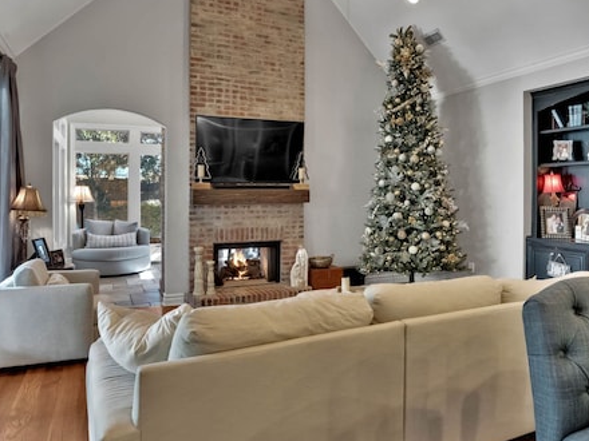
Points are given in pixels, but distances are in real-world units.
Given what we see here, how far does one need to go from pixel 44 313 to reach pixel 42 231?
2155 mm

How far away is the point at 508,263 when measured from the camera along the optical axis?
579cm

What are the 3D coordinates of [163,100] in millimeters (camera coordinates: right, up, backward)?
(-1597, 1474, -5752)

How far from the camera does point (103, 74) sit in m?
5.47

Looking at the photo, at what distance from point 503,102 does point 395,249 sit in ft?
7.54

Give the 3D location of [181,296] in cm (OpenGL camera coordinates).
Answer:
(-139, -92, -586)

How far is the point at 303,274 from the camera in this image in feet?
20.0

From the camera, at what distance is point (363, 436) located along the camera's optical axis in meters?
2.06

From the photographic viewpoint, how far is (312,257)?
657 centimetres

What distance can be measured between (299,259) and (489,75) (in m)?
3.39

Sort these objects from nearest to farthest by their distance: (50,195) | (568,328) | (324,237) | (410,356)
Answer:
(568,328)
(410,356)
(50,195)
(324,237)

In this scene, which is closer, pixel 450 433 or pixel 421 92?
pixel 450 433

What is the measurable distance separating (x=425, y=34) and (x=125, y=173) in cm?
657

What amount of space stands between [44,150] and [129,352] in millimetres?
4168

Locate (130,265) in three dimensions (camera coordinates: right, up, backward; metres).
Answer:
(-2.79, -0.76, -8.13)

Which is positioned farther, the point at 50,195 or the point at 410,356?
the point at 50,195

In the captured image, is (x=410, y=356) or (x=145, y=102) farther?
(x=145, y=102)

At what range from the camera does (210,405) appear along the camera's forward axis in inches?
69.6

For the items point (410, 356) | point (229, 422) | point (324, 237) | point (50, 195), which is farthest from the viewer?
point (324, 237)

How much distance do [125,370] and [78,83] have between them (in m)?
4.24

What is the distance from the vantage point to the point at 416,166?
5737 mm

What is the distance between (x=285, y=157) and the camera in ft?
20.6

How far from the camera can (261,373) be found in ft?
6.03
